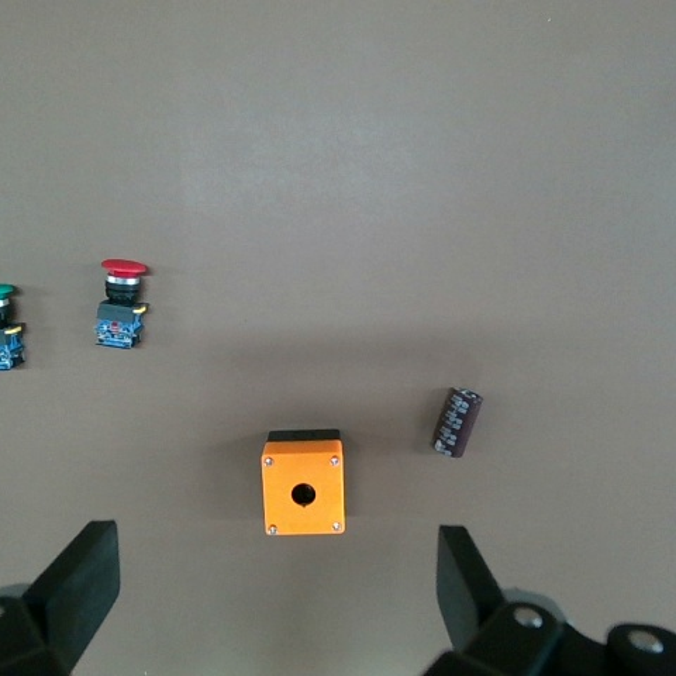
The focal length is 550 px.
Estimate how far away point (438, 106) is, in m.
0.482
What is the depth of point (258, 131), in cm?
48.7
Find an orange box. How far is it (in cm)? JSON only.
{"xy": [302, 458], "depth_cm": 48.4}
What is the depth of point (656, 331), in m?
0.521
